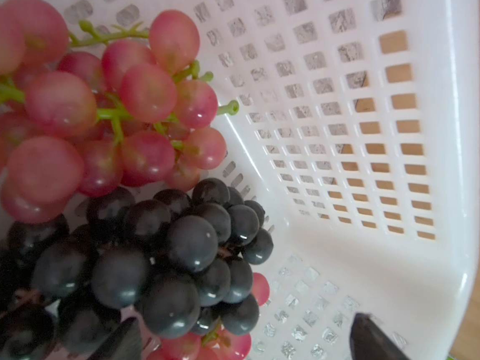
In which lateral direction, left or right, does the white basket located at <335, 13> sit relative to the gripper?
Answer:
right
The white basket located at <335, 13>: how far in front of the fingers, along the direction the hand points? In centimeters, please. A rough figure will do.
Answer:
4
